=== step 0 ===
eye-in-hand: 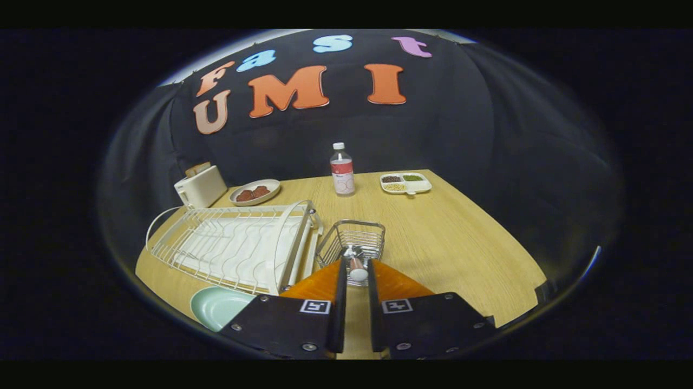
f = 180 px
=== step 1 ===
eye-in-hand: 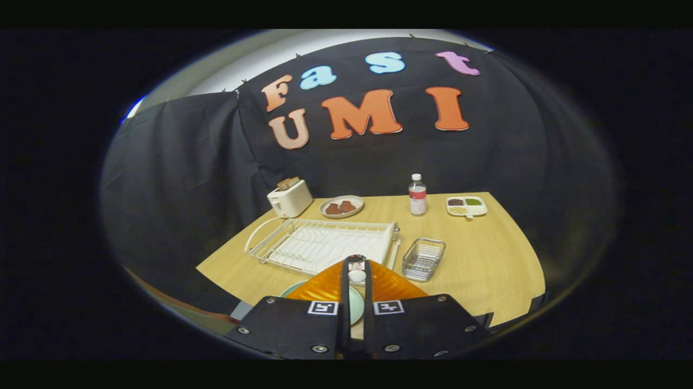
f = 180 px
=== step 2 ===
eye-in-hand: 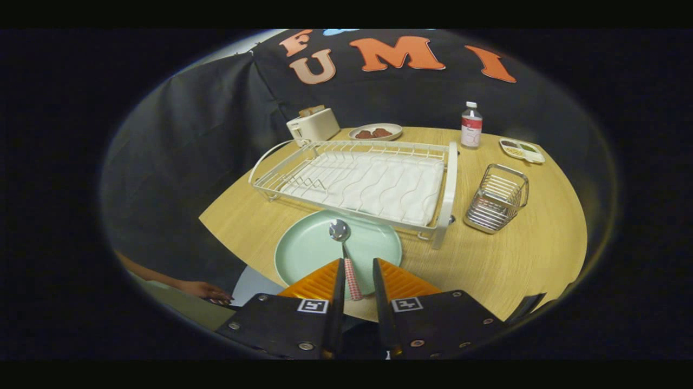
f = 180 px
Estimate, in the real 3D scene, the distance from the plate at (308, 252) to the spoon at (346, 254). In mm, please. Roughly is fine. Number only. 66
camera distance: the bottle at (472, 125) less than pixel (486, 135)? yes
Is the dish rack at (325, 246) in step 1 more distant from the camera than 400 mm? yes
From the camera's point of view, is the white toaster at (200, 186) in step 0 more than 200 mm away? yes
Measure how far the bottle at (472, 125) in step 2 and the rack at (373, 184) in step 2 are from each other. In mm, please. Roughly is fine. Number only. 326
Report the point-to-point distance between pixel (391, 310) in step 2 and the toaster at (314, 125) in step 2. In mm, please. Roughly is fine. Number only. 641
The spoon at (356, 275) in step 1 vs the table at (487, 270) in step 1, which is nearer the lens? spoon
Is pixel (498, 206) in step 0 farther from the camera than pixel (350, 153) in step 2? yes
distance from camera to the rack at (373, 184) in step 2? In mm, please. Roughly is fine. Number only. 383
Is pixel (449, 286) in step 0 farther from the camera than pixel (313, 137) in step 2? no
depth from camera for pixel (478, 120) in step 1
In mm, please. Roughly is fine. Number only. 541
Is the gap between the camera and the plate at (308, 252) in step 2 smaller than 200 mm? no
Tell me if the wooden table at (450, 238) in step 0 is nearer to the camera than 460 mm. yes
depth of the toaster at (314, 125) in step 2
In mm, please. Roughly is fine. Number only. 568
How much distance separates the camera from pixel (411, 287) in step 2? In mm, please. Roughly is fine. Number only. 86
